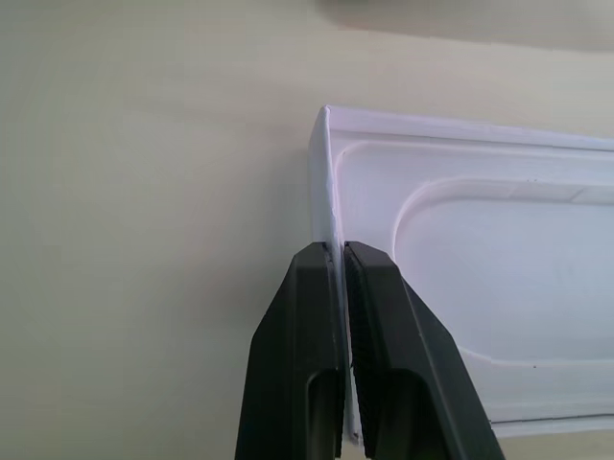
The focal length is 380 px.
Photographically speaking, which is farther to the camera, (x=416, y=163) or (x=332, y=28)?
(x=332, y=28)

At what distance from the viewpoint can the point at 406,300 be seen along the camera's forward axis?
0.221ft

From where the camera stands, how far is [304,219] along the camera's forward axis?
114 mm

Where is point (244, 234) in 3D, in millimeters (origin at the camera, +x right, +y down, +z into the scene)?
(-17, 1, 114)

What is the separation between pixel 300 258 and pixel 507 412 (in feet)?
0.210

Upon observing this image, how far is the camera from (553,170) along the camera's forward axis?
12.5 cm

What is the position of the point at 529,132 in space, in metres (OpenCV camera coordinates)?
(0.076, -0.032, 0.125)

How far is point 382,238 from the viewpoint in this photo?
107 millimetres

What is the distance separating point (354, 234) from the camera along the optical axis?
107 mm

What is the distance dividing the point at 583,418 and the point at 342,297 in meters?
0.070

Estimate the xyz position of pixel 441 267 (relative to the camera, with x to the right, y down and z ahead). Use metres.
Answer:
(0.041, 0.011, 0.111)

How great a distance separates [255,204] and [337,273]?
4.3cm

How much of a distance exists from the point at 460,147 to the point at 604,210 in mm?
60

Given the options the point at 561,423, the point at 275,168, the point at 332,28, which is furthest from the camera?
the point at 332,28

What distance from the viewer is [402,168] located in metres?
0.115

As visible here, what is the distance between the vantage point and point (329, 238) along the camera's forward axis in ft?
0.313

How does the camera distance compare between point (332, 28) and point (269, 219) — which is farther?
point (332, 28)

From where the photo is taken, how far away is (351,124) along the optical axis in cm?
11.5

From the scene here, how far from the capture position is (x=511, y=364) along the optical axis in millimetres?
98

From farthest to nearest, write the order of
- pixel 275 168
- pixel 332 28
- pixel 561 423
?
1. pixel 332 28
2. pixel 275 168
3. pixel 561 423

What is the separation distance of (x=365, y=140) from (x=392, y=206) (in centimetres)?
2.3

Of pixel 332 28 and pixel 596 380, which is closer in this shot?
pixel 596 380

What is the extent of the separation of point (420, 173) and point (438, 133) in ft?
0.052
